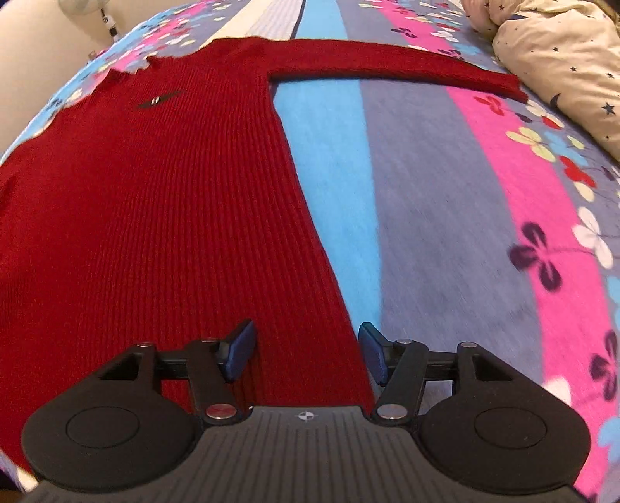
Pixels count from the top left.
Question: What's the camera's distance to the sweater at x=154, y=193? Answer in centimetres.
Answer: 22.3 centimetres

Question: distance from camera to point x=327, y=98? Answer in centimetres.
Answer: 29.5 centimetres

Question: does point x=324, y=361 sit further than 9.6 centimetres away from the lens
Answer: yes

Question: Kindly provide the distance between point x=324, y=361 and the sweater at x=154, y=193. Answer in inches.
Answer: 7.8 inches

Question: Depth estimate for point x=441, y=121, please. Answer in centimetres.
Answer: 27.1 centimetres

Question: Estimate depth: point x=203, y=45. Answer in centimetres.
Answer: 46.4 centimetres

